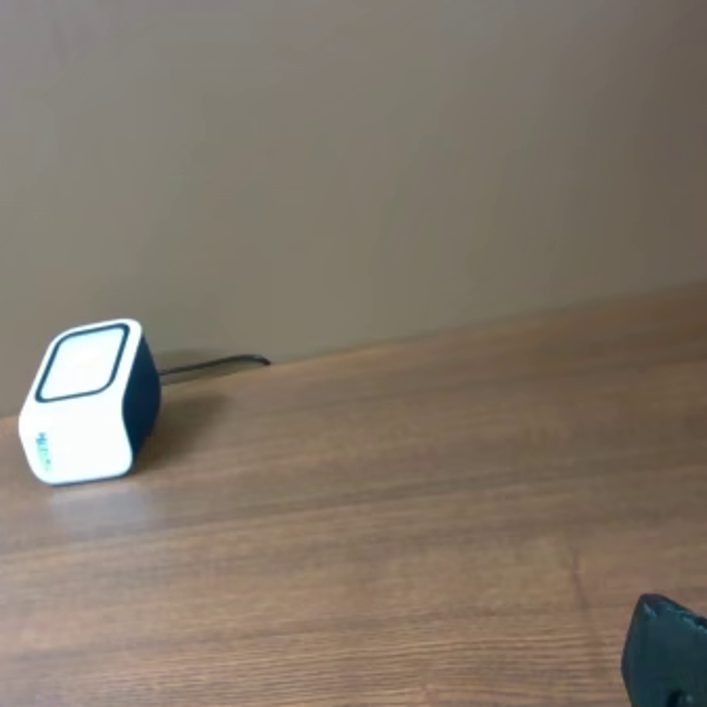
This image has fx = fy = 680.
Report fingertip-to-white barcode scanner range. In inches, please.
17.5 in
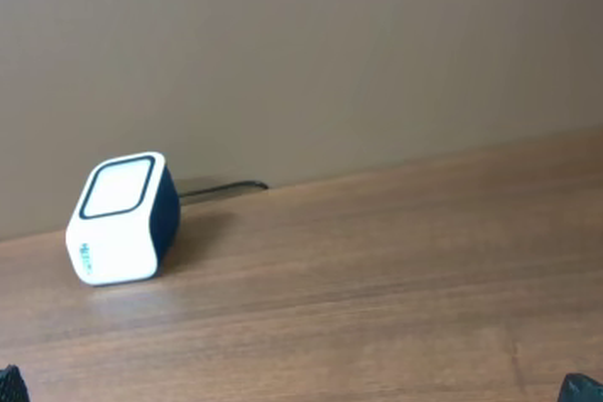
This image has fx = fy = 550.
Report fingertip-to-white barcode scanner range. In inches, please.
17.5 in
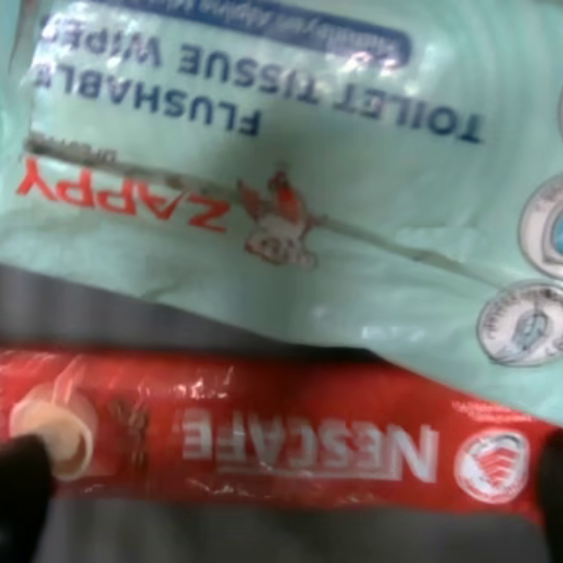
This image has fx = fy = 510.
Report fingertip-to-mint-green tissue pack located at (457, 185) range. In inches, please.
2.3 in
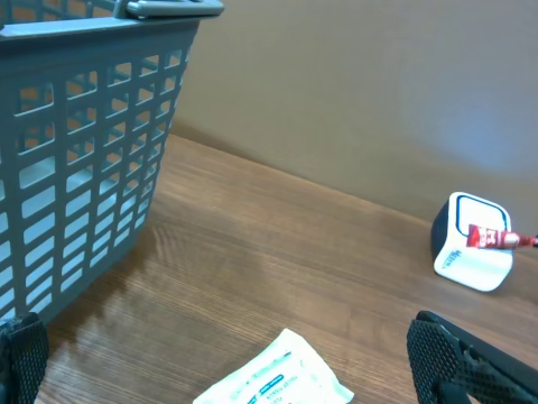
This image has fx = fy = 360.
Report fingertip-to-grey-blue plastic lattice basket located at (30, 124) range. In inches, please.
6.3 in
